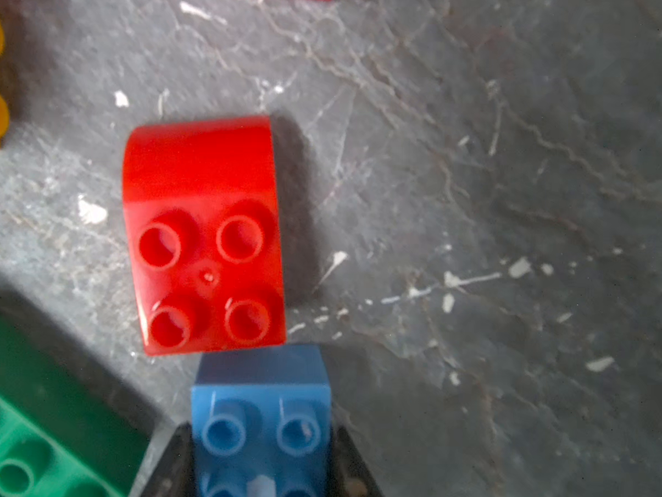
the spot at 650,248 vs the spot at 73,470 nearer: The spot at 73,470
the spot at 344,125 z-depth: 3.6 in
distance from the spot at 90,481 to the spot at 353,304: 3.0 in
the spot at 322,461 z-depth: 3.4 in
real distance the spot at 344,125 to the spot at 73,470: 3.9 in
